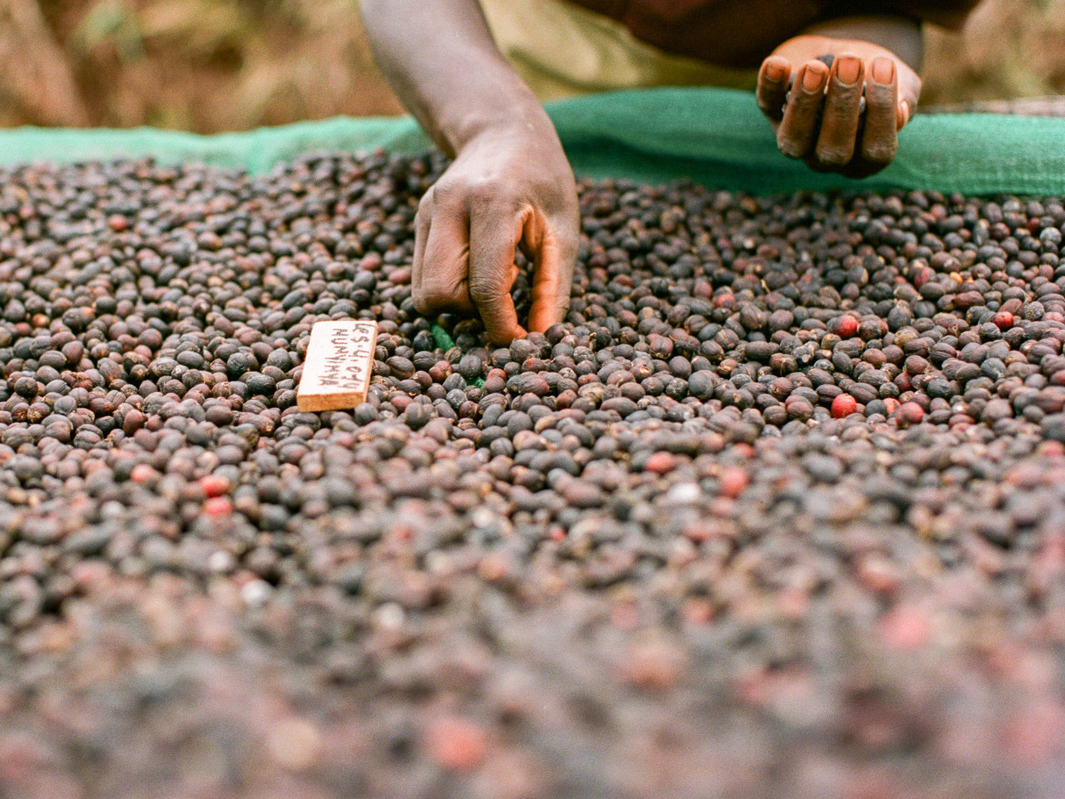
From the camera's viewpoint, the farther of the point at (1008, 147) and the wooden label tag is the point at (1008, 147).
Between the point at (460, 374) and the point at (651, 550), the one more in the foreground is the point at (651, 550).
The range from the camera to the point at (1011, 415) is 71.2 centimeters.
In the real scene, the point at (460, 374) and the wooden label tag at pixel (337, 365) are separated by 7.6 centimeters, point to point.
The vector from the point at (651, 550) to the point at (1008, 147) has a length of 54.3 centimeters.
